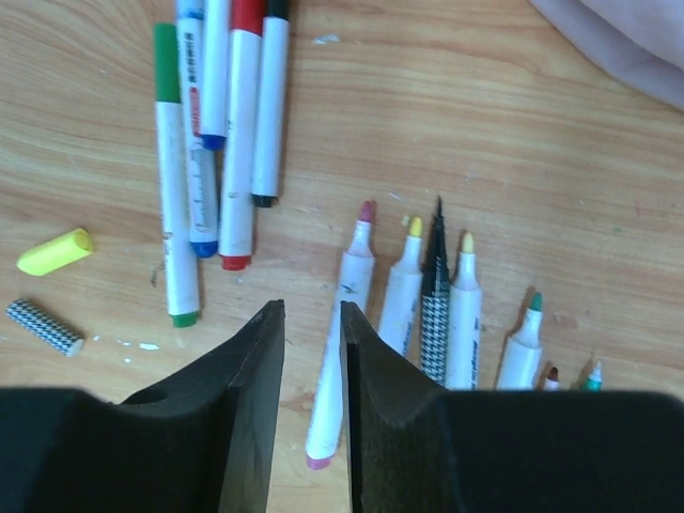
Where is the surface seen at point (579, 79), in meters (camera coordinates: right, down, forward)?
(0.086, -0.064, 0.167)

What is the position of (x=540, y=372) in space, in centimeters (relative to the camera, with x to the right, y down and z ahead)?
(7.8, 4.6, 18.3)

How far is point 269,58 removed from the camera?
17.1 centimetres

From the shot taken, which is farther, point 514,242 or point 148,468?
point 514,242

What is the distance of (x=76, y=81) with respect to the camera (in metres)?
0.19

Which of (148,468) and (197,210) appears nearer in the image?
(148,468)

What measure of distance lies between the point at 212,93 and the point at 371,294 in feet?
0.33

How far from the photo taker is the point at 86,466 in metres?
0.04

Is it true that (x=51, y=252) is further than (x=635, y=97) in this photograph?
Yes

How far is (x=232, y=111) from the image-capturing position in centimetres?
17.3

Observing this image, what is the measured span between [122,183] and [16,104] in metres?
0.06

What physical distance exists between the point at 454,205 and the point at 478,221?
1.1 centimetres

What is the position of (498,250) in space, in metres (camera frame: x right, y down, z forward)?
(0.061, -0.002, 0.179)

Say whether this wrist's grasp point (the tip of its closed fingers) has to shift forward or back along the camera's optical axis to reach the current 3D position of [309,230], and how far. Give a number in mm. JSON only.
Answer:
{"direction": "forward", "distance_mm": 39}

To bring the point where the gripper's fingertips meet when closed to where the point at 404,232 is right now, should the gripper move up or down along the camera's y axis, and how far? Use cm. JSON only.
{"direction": "up", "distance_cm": 2.8}

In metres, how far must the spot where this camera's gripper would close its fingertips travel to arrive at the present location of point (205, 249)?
0.06

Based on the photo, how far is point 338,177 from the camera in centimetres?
18.4

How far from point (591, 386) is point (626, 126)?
97mm

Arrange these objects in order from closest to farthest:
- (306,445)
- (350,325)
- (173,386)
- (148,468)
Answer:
(148,468)
(173,386)
(350,325)
(306,445)

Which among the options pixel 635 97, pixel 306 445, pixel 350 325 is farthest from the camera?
pixel 306 445

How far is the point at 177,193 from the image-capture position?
18.5 cm

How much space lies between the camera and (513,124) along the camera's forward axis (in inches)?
6.78

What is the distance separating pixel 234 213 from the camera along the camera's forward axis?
0.593 ft

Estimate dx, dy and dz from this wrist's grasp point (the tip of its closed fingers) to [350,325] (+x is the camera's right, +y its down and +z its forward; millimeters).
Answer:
(12, -1, -30)

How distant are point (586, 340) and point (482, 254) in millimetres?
52

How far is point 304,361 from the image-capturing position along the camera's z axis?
196 mm

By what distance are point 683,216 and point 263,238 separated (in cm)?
15.9
